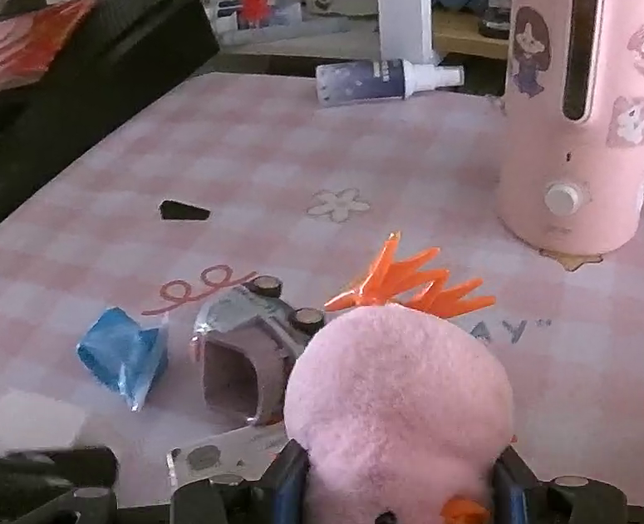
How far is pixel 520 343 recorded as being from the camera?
0.905 ft

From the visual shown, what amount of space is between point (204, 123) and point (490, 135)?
0.23 meters

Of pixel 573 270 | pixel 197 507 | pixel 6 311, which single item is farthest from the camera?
pixel 6 311

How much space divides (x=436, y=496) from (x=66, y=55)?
1.856 feet

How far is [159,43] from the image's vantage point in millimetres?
560

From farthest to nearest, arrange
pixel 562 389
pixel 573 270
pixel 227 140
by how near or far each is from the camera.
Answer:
pixel 227 140 → pixel 573 270 → pixel 562 389

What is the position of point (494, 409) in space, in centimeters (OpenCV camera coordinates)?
(3.3, 2.9, 11.6)

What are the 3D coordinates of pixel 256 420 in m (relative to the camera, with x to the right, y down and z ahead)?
(-0.026, 0.061, 0.236)

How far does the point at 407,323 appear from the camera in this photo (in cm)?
12.4

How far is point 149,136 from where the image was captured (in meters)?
0.49

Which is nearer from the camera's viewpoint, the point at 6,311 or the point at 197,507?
the point at 197,507

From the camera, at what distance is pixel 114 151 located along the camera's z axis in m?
0.48

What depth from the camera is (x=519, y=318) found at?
28.9 centimetres

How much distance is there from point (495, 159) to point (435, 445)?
328 mm

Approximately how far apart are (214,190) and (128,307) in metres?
0.12

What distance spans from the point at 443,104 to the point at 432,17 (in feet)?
0.36

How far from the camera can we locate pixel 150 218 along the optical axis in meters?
0.40

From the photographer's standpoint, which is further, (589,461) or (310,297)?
(310,297)

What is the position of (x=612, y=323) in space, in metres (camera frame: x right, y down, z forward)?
(0.141, 0.029, 0.278)

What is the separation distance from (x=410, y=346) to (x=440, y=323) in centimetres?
1.0

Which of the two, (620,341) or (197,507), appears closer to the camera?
(197,507)

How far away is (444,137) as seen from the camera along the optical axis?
0.43 metres

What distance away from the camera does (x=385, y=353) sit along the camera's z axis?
0.391ft
